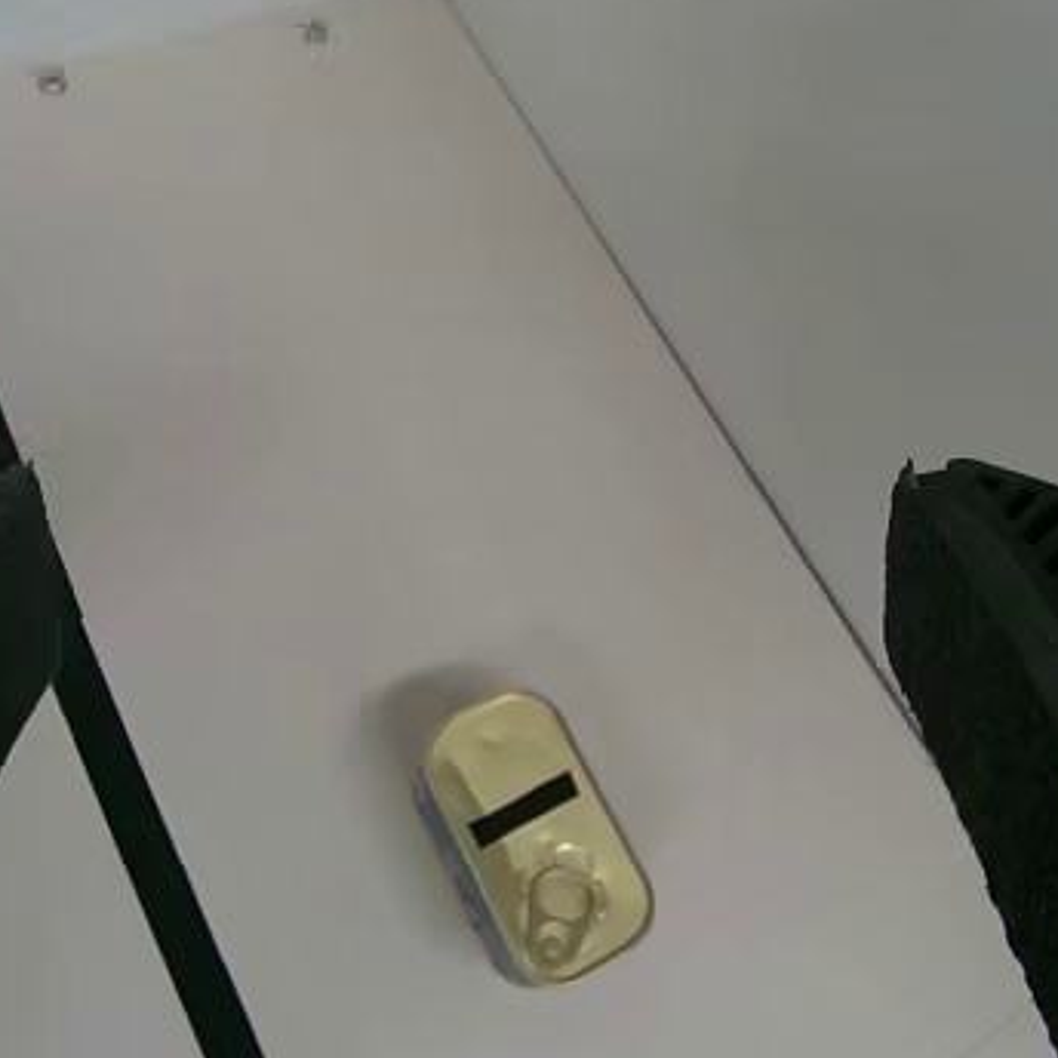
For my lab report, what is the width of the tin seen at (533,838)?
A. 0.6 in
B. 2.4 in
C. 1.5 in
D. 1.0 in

B.

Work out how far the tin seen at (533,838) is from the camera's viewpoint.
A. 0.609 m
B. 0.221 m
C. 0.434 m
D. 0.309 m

C.

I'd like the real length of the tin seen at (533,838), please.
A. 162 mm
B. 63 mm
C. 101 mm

C.

